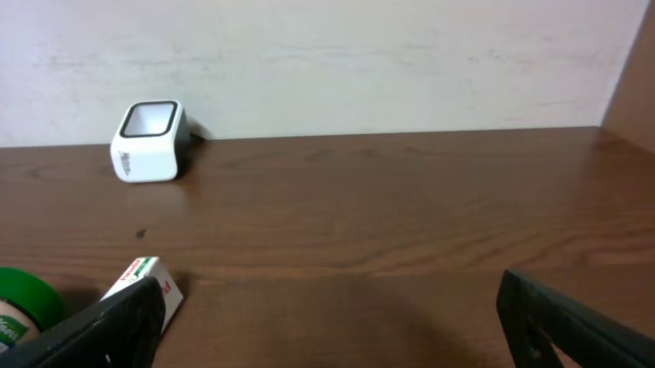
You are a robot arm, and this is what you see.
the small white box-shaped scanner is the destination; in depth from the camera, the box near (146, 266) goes farther
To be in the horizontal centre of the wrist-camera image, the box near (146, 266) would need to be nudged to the right.
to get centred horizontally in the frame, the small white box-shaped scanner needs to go right.
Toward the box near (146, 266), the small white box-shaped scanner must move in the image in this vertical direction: down.
